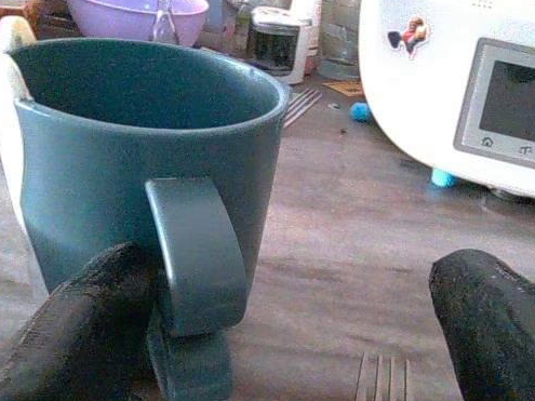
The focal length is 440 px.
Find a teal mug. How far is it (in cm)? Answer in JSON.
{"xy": [143, 143], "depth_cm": 9.0}
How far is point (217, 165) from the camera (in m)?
0.100
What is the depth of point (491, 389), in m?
0.074
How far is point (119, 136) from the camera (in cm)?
8.9
